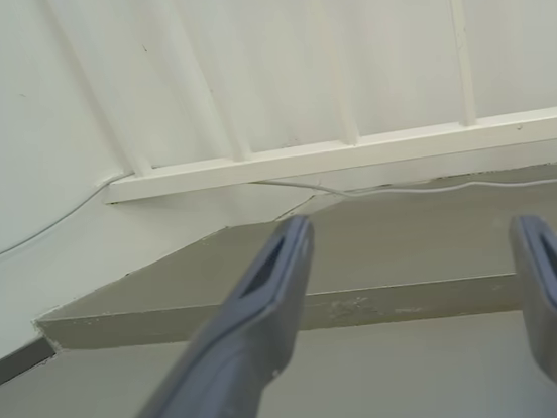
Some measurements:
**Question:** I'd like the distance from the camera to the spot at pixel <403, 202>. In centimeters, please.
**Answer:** 95.3 centimeters

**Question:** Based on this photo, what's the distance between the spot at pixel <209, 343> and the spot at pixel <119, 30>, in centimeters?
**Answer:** 90.7 centimeters

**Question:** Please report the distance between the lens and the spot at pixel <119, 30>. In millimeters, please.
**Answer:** 891 millimeters

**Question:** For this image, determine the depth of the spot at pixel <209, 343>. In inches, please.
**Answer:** 3.2 inches

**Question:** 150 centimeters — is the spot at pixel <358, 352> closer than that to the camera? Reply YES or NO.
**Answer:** YES

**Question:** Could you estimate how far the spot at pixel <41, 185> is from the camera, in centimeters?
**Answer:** 91.9 centimeters

